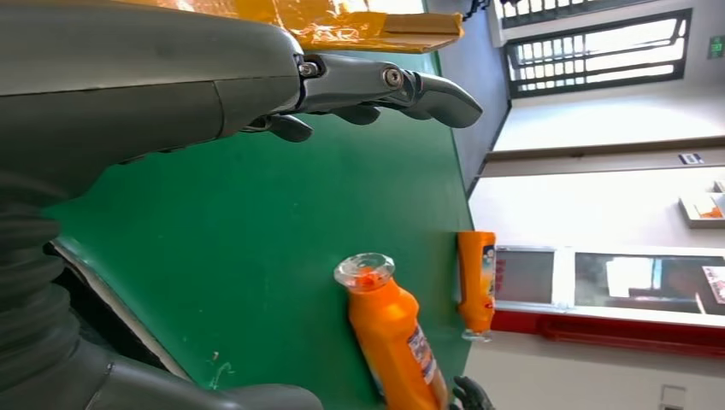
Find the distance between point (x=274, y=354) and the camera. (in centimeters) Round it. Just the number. 33
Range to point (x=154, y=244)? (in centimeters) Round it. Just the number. 24
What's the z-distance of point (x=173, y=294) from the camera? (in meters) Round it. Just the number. 0.25
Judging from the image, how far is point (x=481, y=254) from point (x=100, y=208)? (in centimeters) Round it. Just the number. 58
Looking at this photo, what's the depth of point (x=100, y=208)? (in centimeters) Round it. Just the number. 21
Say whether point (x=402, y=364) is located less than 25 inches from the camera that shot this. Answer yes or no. Yes.
